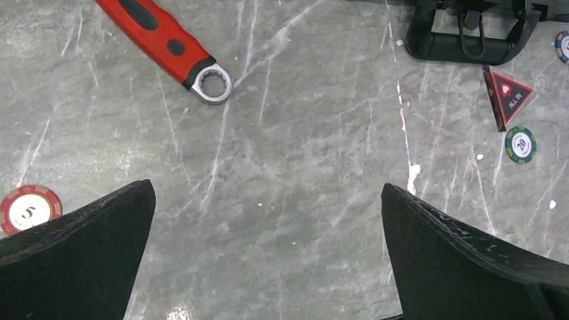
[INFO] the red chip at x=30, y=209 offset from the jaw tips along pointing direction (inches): 2.4
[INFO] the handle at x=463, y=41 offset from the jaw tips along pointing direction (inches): 9.4
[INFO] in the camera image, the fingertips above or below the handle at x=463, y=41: below
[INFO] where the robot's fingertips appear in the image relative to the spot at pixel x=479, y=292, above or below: above
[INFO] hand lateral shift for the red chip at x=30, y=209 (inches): 6.9 to the left
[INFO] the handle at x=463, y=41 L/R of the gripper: right
